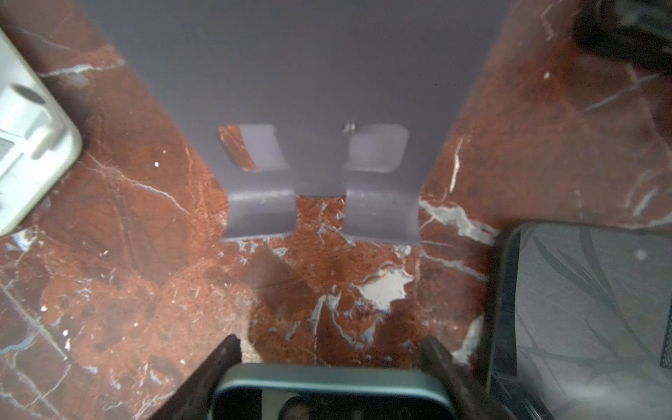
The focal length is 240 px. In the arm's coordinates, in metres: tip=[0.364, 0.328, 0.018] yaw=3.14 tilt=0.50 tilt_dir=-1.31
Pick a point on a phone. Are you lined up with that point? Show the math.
Phone: pixel (262, 391)
Spot straight below the gripper: (326, 338)
Error right in the image ≈ -0.013 m
Error up in the image ≈ 0.004 m
Image right, in the arm's axes = (cos(yaw), sin(yaw)) = (cos(3.14), sin(3.14)) = (-1.000, 0.002)
Image up, in the arm's axes = (-sin(yaw), cos(yaw)) = (-0.002, -1.000)
Move = error right × image right + error up × image up = -0.013 × (-1.000, 0.002) + 0.004 × (-0.002, -1.000) = (0.013, -0.004) m
Goal = tip + move = (0.364, 0.328) + (0.013, -0.004) = (0.377, 0.324) m
Distance to move = √(0.013² + (-0.004)²) = 0.014 m
Lined up (within 0.02 m)? 0.014 < 0.02, so yes
